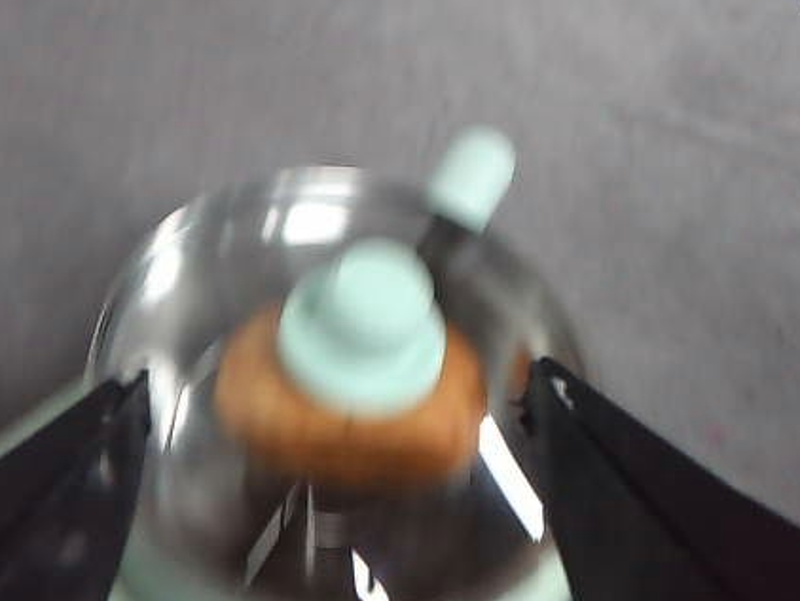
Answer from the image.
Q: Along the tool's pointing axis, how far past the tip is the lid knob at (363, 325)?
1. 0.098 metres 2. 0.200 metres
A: 1.
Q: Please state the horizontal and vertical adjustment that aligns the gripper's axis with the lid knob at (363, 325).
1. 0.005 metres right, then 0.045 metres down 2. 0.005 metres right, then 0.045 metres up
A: 1.
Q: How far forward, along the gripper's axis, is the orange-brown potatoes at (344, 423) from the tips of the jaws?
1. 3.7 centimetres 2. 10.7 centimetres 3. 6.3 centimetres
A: 2.
